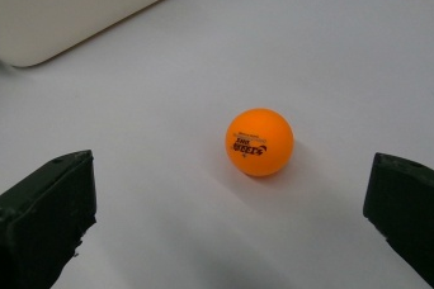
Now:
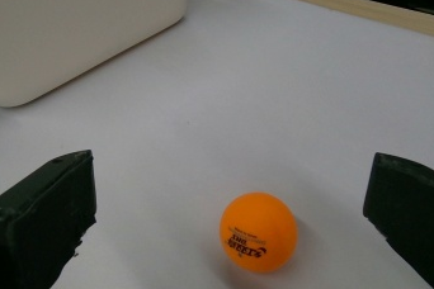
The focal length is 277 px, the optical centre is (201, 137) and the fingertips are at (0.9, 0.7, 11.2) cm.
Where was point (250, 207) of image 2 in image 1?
[251, 117]
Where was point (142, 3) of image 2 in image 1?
out of view
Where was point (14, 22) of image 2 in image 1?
out of view
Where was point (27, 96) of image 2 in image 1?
[40, 57]
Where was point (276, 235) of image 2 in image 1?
[274, 138]
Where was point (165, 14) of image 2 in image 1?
out of view
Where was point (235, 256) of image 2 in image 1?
[239, 158]
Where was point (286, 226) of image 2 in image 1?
[283, 131]
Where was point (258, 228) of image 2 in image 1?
[259, 132]
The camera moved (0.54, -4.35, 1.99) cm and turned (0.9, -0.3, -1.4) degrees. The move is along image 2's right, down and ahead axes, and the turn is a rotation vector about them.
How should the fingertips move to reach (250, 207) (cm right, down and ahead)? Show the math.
In image 1: (251, 117)
Lens distortion: small
Without the rotation = (251, 117) rotated by (-0.9, 0.3, 1.4) degrees = (253, 123)
Shift in y = 123 - 207 = -84 px
Pixels from centre = 123 - 137 = -14 px
Depth = (focal length · move down - pixels from centre · move ahead) / shift = (277 · (-4.35) - (-14) · 1.99) / (-84) = (-1204.95 - (-27.86)) / (-84) = -1177.09 / (-84) = 14.0 cm
Right of the camera = (x - centre x) · depth / focal length = (250 - 201) · 14.0 / 277 = 2.5 cm
Down from the camera = (y - centre y) · depth / focal length = (207 - 137) · 14.0 / 277 = 3.5 cm
From the fingertips = (right, down, depth) - fingertips = (2.5, 3.5, 14.0) - (0.9, 0.7, 11.2) = (1.6, 2.8, 2.8) cm
Between the fingers? no
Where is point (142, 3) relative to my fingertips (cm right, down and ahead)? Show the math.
In image 1: out of view, so can't triangulate
Depth by eye ≈ 28.2 cm
Right of the camera ≈ -6.0 cm
Down from the camera ≈ -13.9 cm
From the fingertips = (right, down, depth) - fingertips = (-6.0, -13.9, 28.2) - (0.9, 0.7, 11.2) = (-6.9, -14.6, 17.0) cm
Between the fingers? no
